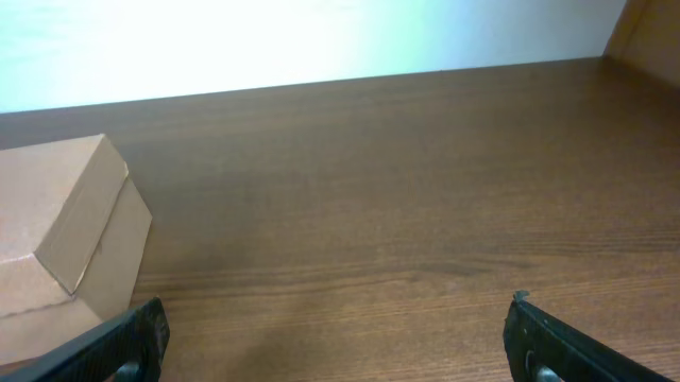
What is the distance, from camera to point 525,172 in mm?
377

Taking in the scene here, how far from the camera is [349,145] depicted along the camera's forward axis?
0.438 m

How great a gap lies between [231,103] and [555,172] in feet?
1.524

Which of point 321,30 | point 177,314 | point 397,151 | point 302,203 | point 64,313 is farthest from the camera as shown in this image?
point 321,30

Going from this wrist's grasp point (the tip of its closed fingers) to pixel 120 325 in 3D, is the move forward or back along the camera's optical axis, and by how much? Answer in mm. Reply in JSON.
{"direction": "back", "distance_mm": 19}

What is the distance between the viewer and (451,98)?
0.525m

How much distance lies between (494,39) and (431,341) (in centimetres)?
54.4

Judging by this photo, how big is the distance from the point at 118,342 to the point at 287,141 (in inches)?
15.43

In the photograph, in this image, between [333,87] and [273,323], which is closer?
[273,323]

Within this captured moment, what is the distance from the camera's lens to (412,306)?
261 millimetres

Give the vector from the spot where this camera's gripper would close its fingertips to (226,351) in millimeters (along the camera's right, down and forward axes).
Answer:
(-77, 80, 147)

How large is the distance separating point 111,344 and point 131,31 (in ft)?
1.940

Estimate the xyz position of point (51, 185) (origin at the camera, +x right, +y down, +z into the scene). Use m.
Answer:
(-0.195, -0.003, 0.234)

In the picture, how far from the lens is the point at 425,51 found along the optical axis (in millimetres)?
590

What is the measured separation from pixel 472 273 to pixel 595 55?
58.9 cm

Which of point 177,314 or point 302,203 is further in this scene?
point 302,203

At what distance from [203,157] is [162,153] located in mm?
61

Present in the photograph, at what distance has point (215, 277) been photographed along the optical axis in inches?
11.50

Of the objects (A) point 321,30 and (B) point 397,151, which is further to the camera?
(A) point 321,30

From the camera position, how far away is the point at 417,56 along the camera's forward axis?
594 mm

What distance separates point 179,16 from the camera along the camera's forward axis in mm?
516

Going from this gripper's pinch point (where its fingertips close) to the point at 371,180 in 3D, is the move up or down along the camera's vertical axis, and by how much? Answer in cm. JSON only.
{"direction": "up", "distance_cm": 4.5}

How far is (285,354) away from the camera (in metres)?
0.238

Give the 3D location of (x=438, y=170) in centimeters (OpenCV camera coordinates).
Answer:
(11.4, -2.2, 38.8)

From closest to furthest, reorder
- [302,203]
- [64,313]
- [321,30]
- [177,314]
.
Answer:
[64,313]
[177,314]
[302,203]
[321,30]

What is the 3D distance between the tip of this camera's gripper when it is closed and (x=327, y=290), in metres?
0.187

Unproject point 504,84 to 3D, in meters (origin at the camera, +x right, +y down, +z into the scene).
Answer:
(0.270, -0.170, 0.554)
